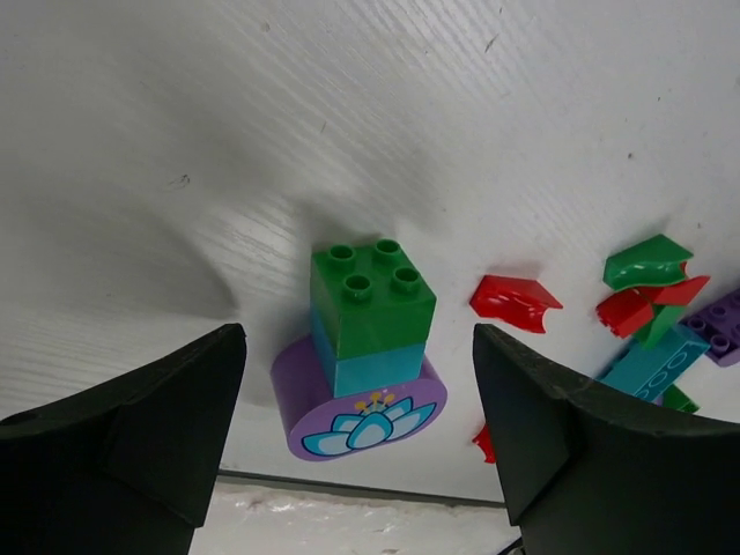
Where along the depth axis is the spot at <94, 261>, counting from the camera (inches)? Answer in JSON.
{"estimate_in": 5.0}
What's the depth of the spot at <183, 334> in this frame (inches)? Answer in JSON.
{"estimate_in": 6.0}
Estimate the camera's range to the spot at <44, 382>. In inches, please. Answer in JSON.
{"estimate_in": 5.7}
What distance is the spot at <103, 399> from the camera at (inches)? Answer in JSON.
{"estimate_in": 3.4}
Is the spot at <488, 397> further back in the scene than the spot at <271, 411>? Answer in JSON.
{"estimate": false}
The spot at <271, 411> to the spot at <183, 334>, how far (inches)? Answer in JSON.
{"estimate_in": 2.3}
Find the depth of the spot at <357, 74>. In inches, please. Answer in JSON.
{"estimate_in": 4.8}
